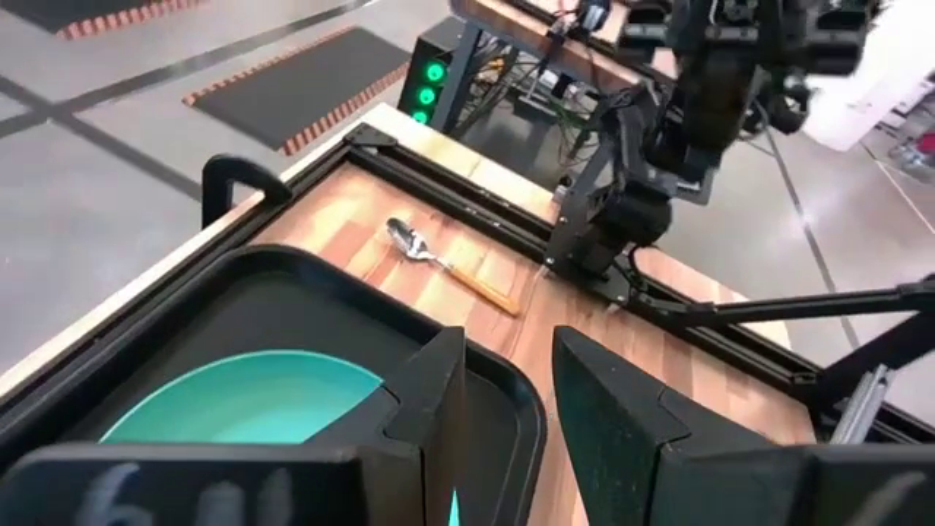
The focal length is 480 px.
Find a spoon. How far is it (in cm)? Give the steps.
Location: (411, 243)
Edges: (388, 227), (514, 316)
Size in the image = √((514 - 388)² + (316 - 227)²) = 154 px
Real size ≈ 18.9 cm
Depth = focal length · real size / size in the image = 480 · 18.9 / 154 = 58.9 cm
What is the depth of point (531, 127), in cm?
272.3
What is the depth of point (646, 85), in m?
0.656
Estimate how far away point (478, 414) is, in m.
0.462
